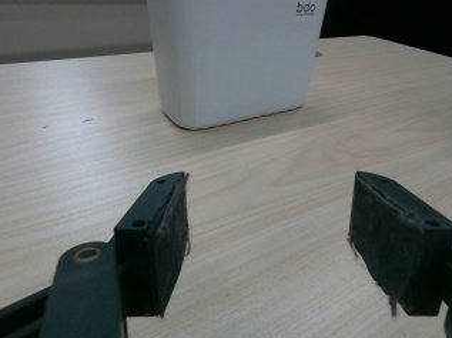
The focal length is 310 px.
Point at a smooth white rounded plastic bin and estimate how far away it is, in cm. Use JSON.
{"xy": [235, 46], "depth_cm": 23.6}
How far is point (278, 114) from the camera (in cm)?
30.6
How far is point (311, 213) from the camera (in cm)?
19.0
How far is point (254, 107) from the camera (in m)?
0.280
